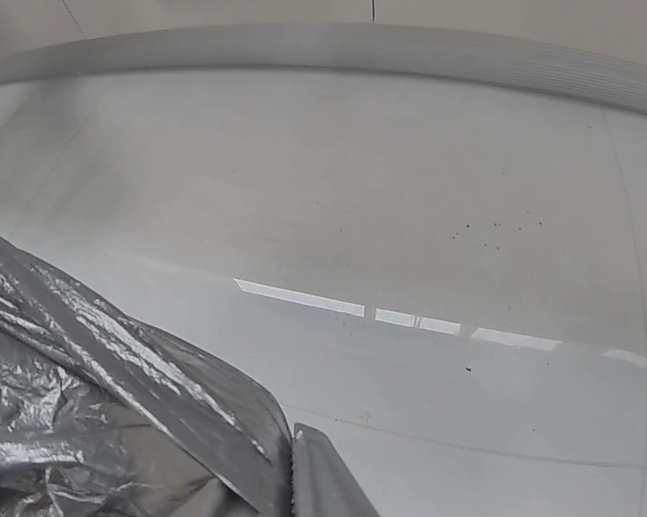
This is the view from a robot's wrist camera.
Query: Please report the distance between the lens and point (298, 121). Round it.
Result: 48cm.
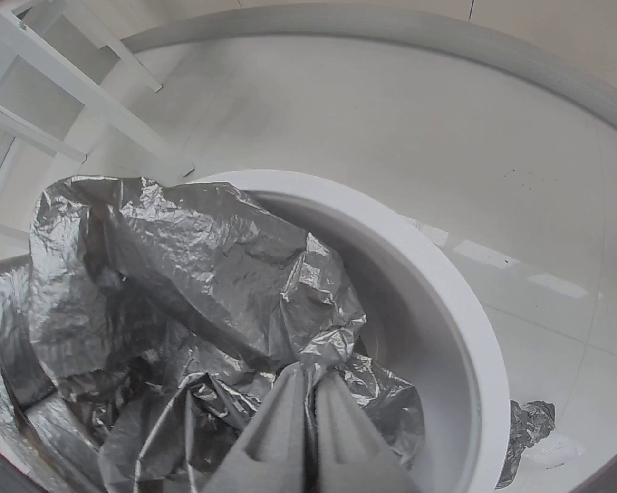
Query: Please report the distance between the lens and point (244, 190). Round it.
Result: 11cm.
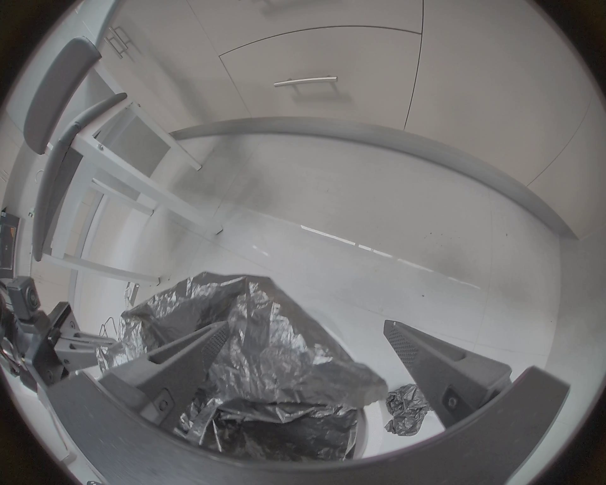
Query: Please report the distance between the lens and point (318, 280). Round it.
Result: 36cm.
